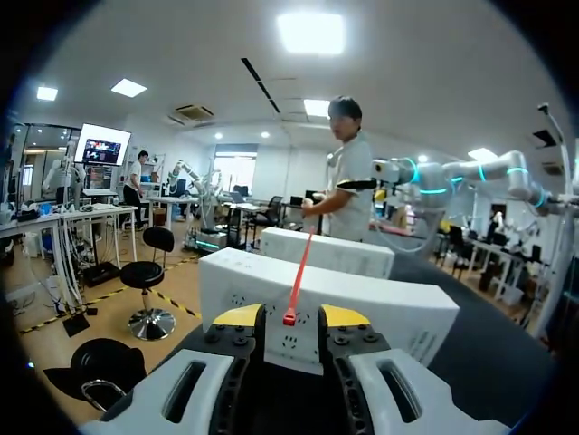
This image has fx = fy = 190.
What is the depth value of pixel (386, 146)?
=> Pixel (386, 146) sits about 13.7 feet away.
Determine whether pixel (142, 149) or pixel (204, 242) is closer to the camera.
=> Pixel (204, 242) is closest.
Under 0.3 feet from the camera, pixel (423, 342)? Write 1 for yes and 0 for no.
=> 0
